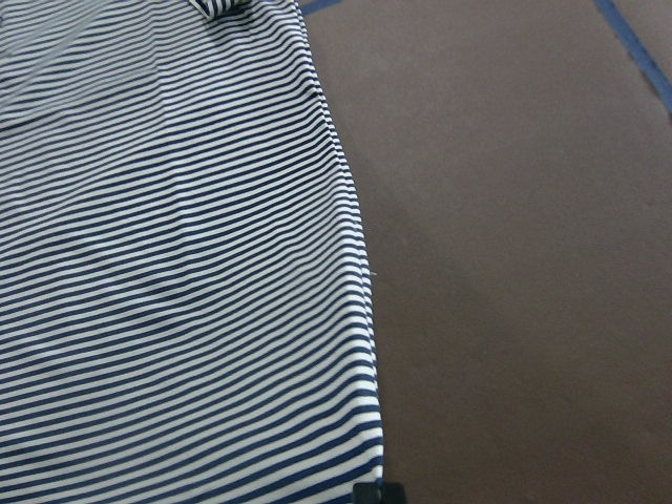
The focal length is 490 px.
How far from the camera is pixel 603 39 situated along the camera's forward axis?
305 mm

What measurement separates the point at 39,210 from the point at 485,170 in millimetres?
291

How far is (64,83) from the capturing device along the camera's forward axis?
0.363 meters

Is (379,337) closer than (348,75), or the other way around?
(379,337)

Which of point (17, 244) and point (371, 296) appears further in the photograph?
point (17, 244)

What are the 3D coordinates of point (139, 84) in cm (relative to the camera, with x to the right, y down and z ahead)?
(-14.4, -12.0, 35.2)

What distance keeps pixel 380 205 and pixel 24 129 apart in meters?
0.268

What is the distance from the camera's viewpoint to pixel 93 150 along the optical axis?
336 mm

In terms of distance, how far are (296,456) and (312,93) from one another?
0.728 feet

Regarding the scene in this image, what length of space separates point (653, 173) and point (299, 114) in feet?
0.705

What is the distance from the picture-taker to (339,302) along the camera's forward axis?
266mm

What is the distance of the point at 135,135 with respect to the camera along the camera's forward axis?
0.337 metres

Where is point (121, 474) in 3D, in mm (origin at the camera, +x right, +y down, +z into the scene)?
(-115, 119, 258)

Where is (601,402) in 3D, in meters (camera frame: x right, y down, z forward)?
(0.131, 0.075, 0.240)

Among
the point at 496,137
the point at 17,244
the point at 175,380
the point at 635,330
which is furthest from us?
the point at 17,244

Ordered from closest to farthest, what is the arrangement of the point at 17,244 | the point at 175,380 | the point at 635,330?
the point at 635,330, the point at 175,380, the point at 17,244

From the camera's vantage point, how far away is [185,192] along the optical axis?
0.313 metres

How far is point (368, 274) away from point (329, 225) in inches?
1.52

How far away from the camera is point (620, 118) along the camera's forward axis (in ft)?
0.941

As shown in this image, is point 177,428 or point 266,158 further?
point 266,158

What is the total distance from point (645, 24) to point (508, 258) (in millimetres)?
180

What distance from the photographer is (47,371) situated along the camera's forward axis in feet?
0.930

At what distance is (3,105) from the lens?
0.363 metres
